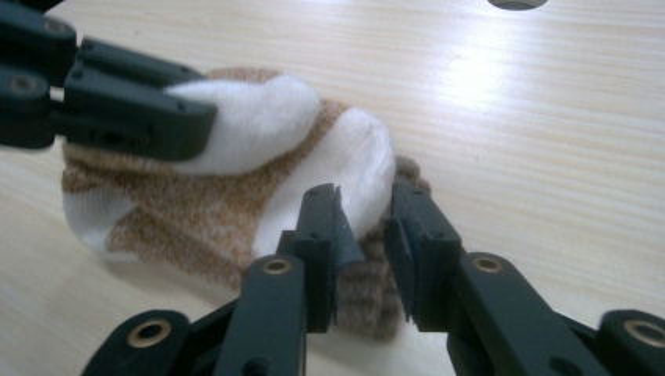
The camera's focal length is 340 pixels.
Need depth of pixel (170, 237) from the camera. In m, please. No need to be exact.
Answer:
0.18 m
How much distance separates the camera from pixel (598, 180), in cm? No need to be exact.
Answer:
18 cm
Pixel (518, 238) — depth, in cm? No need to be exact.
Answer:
18 cm
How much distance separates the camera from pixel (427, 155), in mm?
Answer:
215 mm
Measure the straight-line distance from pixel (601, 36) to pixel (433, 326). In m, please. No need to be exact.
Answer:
0.29 m
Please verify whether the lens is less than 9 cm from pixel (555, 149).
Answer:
nope
